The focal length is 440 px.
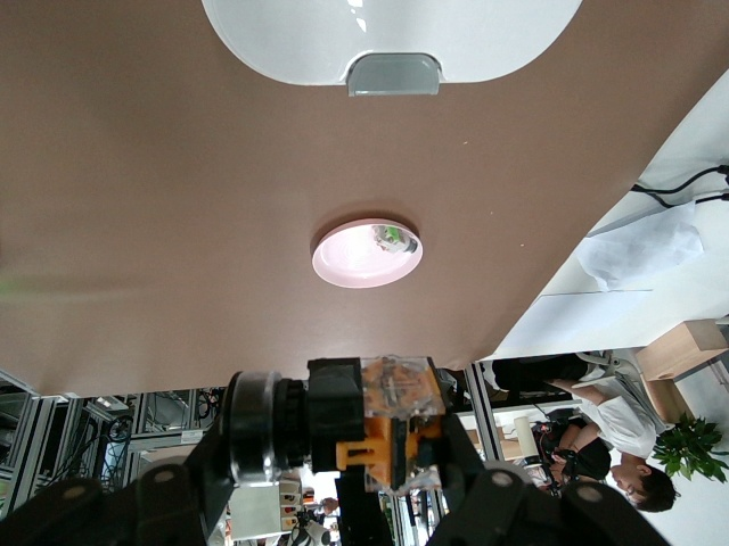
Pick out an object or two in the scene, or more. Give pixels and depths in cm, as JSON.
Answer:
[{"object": "switch", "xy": [399, 398], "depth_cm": 13.2}]

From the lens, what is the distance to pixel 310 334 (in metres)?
0.991

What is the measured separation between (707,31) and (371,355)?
0.889 meters

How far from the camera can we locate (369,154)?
558 millimetres

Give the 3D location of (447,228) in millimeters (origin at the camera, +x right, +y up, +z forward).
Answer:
(127, 81, 713)

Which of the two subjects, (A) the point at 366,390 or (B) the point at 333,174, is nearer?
(A) the point at 366,390

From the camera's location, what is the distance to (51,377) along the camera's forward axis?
1012mm

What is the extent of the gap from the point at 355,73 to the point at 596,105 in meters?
0.384

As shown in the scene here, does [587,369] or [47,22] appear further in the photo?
[587,369]

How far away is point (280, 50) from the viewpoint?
0.280 m

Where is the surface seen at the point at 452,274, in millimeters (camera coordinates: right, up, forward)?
(161, 6, 841)

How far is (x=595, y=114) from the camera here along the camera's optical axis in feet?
1.803

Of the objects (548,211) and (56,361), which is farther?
(56,361)

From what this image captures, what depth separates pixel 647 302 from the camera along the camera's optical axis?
1082 millimetres

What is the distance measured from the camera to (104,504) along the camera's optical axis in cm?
10.6

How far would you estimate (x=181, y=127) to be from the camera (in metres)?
0.489

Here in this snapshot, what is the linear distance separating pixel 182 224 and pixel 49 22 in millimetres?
283

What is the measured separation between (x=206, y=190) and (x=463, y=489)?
0.543 m
